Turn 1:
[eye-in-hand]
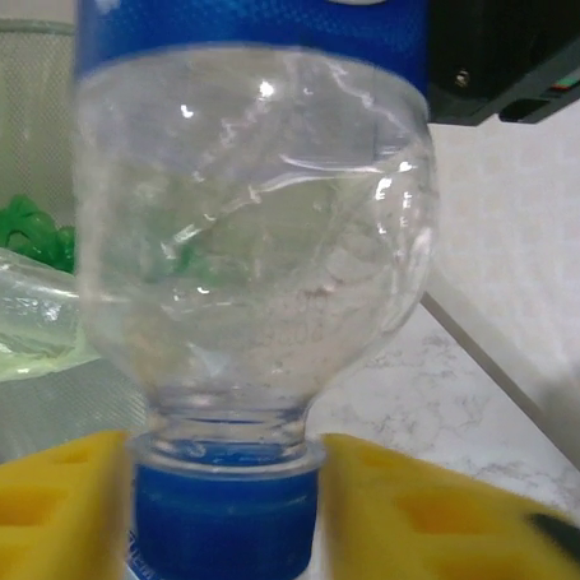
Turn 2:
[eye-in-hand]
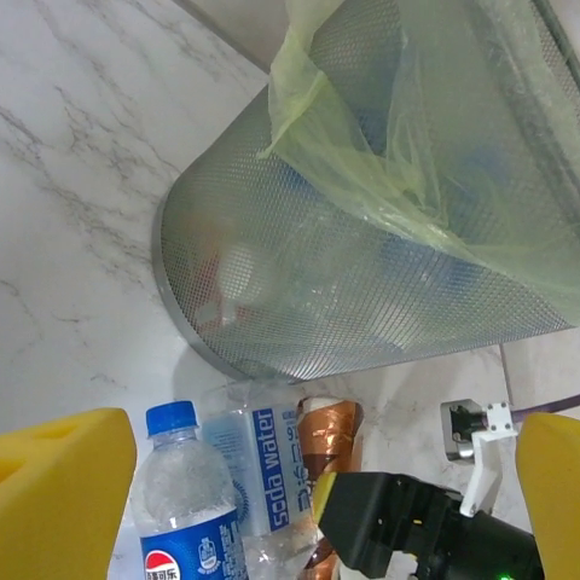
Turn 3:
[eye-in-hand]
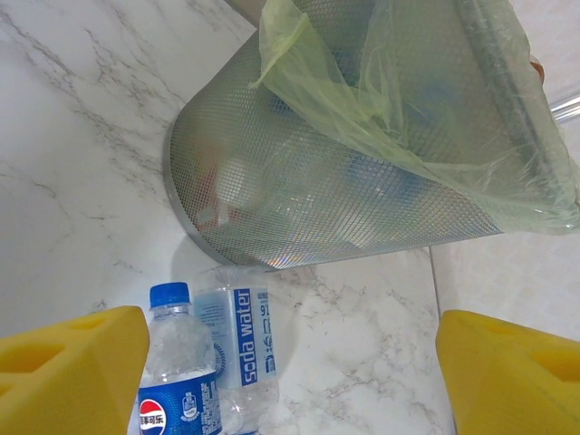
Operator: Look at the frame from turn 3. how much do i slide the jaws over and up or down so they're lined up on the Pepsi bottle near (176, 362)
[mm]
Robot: I'd say 83 millimetres to the left and 145 millimetres down.
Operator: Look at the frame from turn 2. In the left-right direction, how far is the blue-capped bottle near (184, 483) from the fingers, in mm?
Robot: Maybe 84 millimetres to the left.
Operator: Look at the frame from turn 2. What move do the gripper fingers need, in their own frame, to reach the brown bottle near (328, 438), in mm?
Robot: 2 millimetres to the right, 200 millimetres down and 185 millimetres forward from the fingertips.
